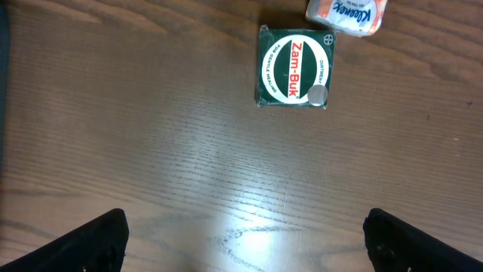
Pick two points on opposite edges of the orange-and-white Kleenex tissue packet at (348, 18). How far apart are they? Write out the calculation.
Physical span: about 5.4 cm
Edges: (308, 18), (381, 18)
Span in pixels = 381 - 308 = 73 px
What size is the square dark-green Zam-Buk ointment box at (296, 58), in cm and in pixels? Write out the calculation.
Physical span: about 6.1 cm
Edges: (295, 106), (297, 29)
Span in pixels = sqrt((297 - 295)^2 + (106 - 29)^2) = 77 px
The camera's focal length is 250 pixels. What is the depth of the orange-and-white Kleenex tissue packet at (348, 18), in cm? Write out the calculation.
Distance from the camera = focal length * physical span / span in pixels = 250 * 5.4 / 73 = 18.5 cm
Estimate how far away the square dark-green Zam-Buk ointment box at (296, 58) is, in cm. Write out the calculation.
Distance from the camera = focal length * physical span / span in pixels = 250 * 6.1 / 77 = 19.8 cm
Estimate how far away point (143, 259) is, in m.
0.29
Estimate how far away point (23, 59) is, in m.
0.23
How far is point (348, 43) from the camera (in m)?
0.22
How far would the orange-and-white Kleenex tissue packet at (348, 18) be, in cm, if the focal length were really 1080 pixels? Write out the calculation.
Distance from the camera = focal length * physical span / span in pixels = 1080 * 5.4 / 73 = 79.9 cm
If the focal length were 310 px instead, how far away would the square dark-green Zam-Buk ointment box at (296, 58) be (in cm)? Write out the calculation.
Distance from the camera = focal length * physical span / span in pixels = 310 * 6.1 / 77 = 24.6 cm
